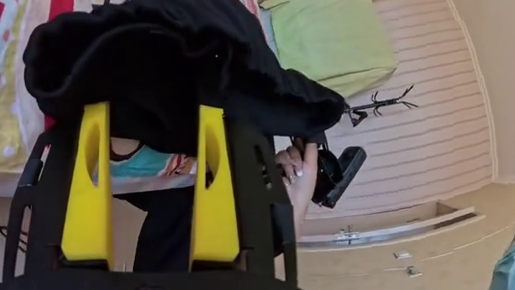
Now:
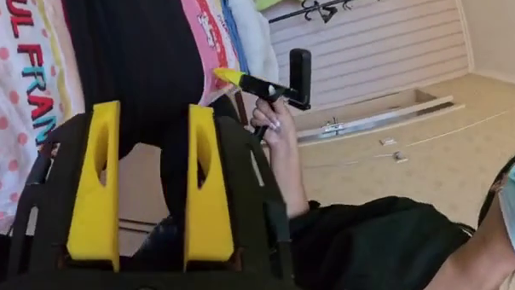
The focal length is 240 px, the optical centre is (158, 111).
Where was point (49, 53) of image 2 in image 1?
[10, 17]
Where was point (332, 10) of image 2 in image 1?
[363, 115]
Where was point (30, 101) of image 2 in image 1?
out of view
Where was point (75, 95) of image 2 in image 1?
[22, 75]
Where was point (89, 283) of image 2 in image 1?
on the gripper
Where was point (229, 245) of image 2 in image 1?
on the gripper
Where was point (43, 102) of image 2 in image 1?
out of view
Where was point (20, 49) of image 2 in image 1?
out of view
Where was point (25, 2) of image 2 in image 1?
out of view
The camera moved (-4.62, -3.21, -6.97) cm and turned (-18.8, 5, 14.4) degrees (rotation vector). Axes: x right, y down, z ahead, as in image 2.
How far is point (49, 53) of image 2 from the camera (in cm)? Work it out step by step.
Match in image 1: (10, 17)
Lens distortion: too large to triangulate
Estimated depth ≈ 17.9 cm
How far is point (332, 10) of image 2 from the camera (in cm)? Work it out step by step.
Match in image 1: (363, 115)
Lens distortion: too large to triangulate
Estimated depth ≈ 172.4 cm
